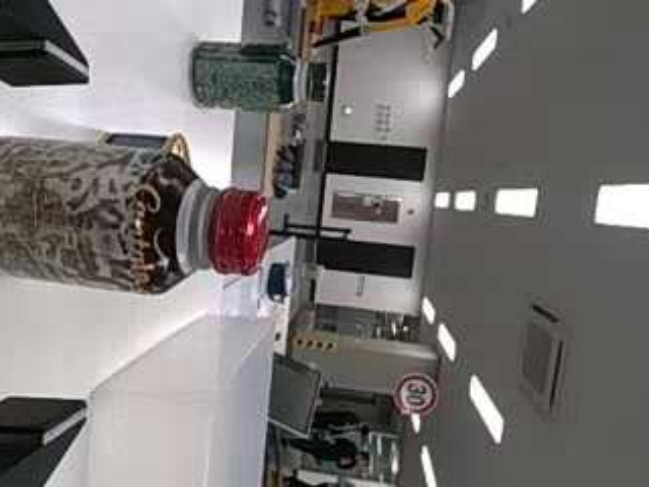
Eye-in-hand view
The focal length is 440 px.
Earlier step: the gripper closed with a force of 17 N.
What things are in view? Bottles, a can, a white box, a round sign, ceiling lights
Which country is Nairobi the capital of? Kenya
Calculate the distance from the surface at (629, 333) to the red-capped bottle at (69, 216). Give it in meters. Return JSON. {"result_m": 3.39}
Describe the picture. A sideways view of a large indoor room shows patterned bottles on a white surface between dark gripper fingers, with a round sign and ceiling lights behind.
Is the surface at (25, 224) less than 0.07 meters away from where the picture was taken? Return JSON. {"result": false}
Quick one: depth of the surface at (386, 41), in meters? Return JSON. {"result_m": 9.52}
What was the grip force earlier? The gripper closed with a force of 17 N.
